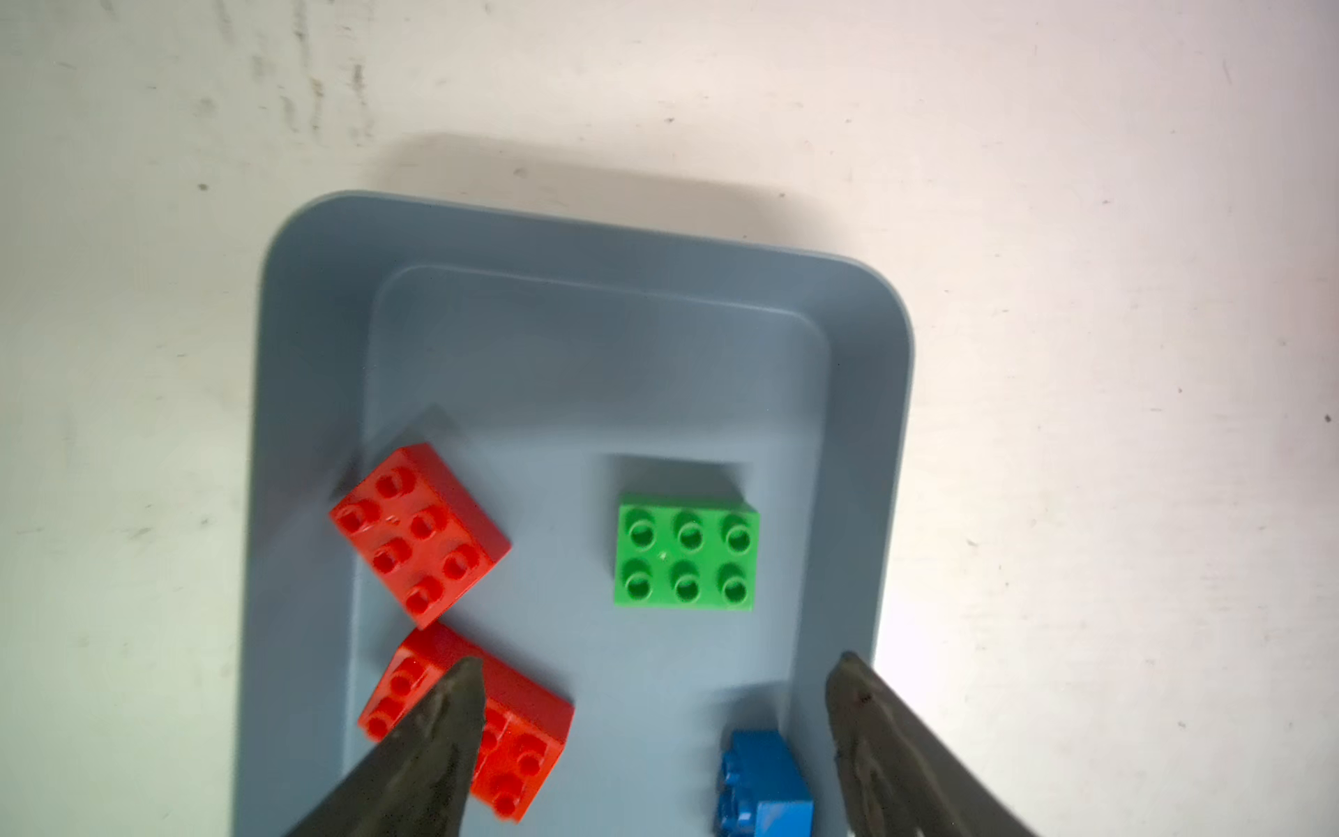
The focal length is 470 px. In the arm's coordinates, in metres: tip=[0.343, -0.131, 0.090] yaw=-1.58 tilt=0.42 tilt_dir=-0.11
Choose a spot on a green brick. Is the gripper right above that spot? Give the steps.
Green brick: at (685, 556)
Going straight down, the gripper lands at: (654, 561)
Offset right in the picture ≈ 0.011 m
Offset up in the picture ≈ 0.002 m
Picture right, in the arm's axes = (cos(yaw), sin(yaw)) = (cos(-1.58), sin(-1.58)) = (-0.009, -1.000)
Picture up, in the arm's axes = (-sin(yaw), cos(yaw)) = (1.000, -0.009)
Move = offset right × picture right + offset up × picture up = 0.011 × (-0.009, -1.000) + 0.002 × (1.000, -0.009) = (0.002, -0.011) m
New position = tip + move = (0.343, -0.131) + (0.002, -0.011) = (0.345, -0.142) m
Length of the move = √(0.002² + (-0.011)²) = 0.011 m
Lined up (within 0.02 m)? 0.011 < 0.02, so yes
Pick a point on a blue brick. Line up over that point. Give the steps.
Blue brick: at (764, 806)
Going straight down, the gripper lands at: (654, 561)
Offset right in the picture ≈ 0.037 m
Offset up in the picture ≈ -0.074 m
Picture right, in the arm's axes = (cos(yaw), sin(yaw)) = (cos(-1.58), sin(-1.58)) = (-0.009, -1.000)
Picture up, in the arm's axes = (-sin(yaw), cos(yaw)) = (1.000, -0.009)
Move = offset right × picture right + offset up × picture up = 0.037 × (-0.009, -1.000) + (-0.074) × (1.000, -0.009) = (-0.074, -0.036) m
New position = tip + move = (0.343, -0.131) + (-0.074, -0.036) = (0.269, -0.167) m
Length of the move = √((-0.074)² + (-0.036)²) = 0.082 m
Lined up to begin with (within 0.02 m)? 0.082 ≥ 0.02, so no
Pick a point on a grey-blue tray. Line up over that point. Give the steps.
Grey-blue tray: at (597, 361)
Going straight down, the gripper lands at: (654, 561)
Offset right in the picture ≈ -0.020 m
Offset up in the picture ≈ 0.064 m
Picture right, in the arm's axes = (cos(yaw), sin(yaw)) = (cos(-1.58), sin(-1.58)) = (-0.009, -1.000)
Picture up, in the arm's axes = (-sin(yaw), cos(yaw)) = (1.000, -0.009)
Move = offset right × picture right + offset up × picture up = -0.020 × (-0.009, -1.000) + 0.064 × (1.000, -0.009) = (0.064, 0.019) m
New position = tip + move = (0.343, -0.131) + (0.064, 0.019) = (0.407, -0.112) m
Length of the move = √(0.064² + 0.019²) = 0.067 m
Lined up to begin with (within 0.02 m)? 0.067 ≥ 0.02, so no
